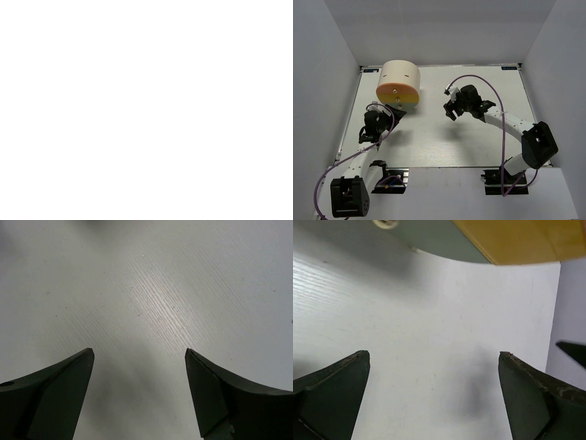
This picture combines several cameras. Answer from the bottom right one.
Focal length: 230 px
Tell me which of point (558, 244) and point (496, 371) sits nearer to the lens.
point (558, 244)

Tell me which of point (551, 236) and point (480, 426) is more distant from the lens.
point (480, 426)

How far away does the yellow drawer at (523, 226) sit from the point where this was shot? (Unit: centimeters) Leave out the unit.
15.3

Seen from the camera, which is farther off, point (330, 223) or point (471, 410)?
point (471, 410)

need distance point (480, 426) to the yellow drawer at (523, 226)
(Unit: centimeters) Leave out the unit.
39.3

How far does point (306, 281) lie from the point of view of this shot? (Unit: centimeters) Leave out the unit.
19.0

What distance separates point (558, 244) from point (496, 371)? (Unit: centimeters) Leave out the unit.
35.4

